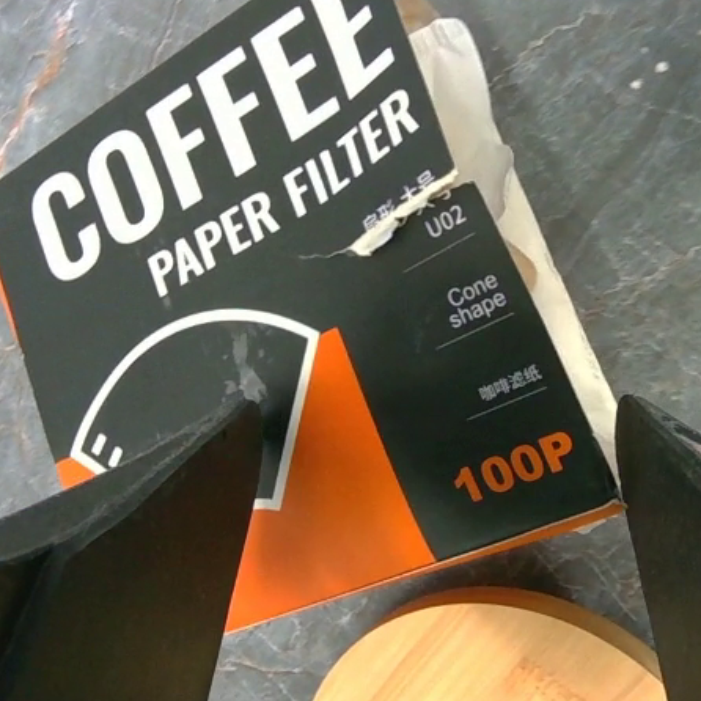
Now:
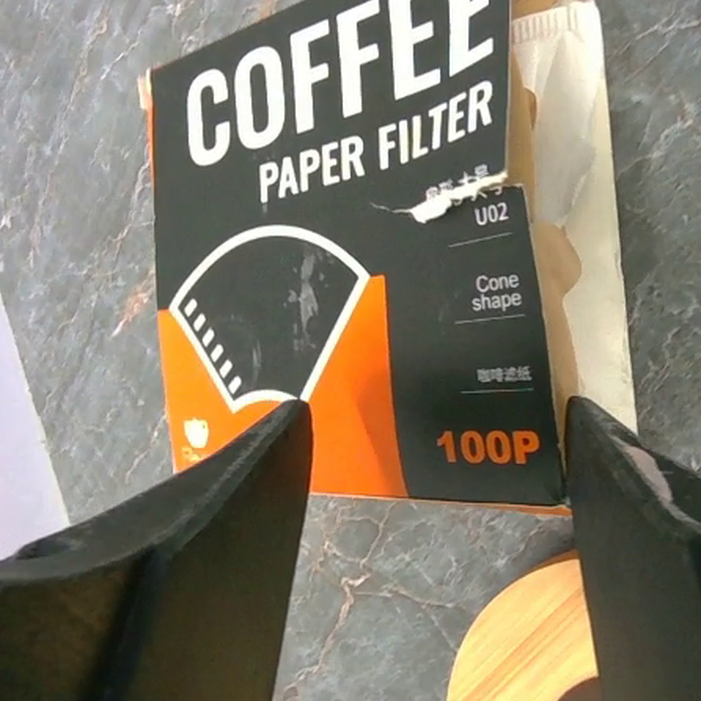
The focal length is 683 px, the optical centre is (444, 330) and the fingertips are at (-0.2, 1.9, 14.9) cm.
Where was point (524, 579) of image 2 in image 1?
[377, 630]
